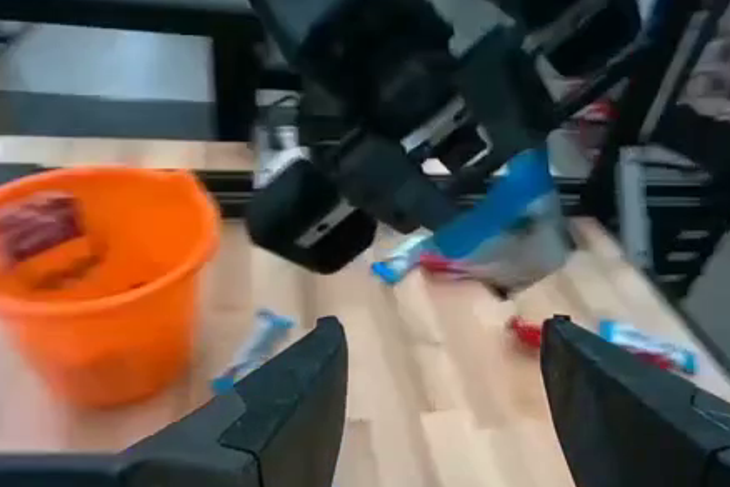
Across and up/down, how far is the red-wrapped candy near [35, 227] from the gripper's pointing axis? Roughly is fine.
11 inches left and 3 inches down
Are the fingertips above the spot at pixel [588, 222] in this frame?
no
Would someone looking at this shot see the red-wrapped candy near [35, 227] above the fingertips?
yes
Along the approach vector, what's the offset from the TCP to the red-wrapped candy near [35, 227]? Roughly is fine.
11 inches
